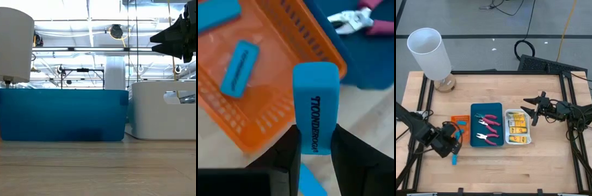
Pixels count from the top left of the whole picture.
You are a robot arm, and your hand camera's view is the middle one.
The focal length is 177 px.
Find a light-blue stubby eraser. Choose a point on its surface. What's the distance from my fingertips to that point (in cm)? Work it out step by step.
Where the fingertips would meet: pixel (313, 130), depth ≈ 11.0 cm
Light-blue stubby eraser: pixel (315, 93), depth ≈ 7.3 cm
Forward = object depth − fingertip depth = 7.3 − 11.0 = -3.7 cm
Right of the fingertips ≈ -0.3 cm
Down from the fingertips ≈ -2.2 cm
Total distance = √(forward² + right² + down²) = √((-3.7)² + (-0.3)² + (-2.2)²) = 4.3 cm
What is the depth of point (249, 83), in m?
0.189
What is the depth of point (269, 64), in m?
0.194
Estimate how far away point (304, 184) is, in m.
0.195
